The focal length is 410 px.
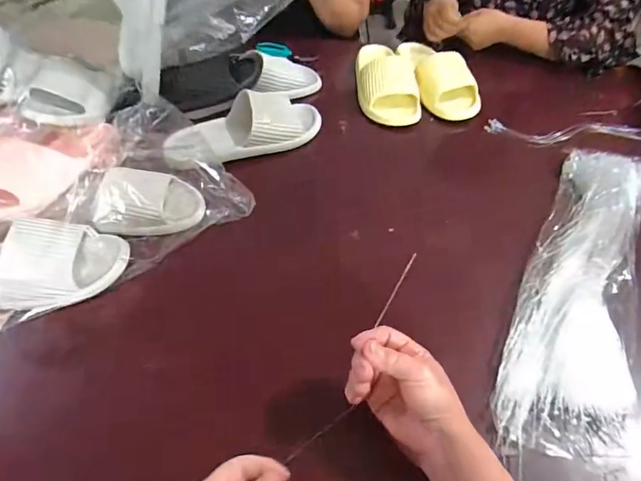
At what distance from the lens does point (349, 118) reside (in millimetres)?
774

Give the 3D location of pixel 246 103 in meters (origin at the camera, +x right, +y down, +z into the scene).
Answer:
(-0.125, -0.231, 0.693)

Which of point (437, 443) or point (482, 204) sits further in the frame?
point (482, 204)

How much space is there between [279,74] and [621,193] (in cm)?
59.8

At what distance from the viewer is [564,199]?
24.55 inches

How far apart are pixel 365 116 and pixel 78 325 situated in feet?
1.90

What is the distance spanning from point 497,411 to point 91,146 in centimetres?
66.1

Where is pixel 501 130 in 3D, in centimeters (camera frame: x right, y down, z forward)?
(32.9, -20.1, 74.9)

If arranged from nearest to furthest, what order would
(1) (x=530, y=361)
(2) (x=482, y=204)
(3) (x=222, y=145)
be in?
(1) (x=530, y=361), (2) (x=482, y=204), (3) (x=222, y=145)

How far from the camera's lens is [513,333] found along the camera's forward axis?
1.571ft

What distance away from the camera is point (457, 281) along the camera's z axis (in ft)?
1.77

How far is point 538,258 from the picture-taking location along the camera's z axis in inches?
21.67

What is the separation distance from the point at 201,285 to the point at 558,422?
0.46 metres

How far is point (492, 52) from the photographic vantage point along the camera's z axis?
0.92 metres

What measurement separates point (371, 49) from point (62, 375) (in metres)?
0.81

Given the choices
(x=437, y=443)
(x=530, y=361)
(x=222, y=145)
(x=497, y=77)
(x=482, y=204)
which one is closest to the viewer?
(x=437, y=443)

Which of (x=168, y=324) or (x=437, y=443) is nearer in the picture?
(x=437, y=443)

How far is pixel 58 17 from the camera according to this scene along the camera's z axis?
3.825ft

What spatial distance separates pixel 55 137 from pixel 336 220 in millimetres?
453

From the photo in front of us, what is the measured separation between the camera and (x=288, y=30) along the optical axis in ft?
3.37

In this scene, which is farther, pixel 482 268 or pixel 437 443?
pixel 482 268

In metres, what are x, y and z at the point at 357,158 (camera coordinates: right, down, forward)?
(0.062, -0.139, 0.695)

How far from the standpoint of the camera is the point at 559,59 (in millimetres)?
876
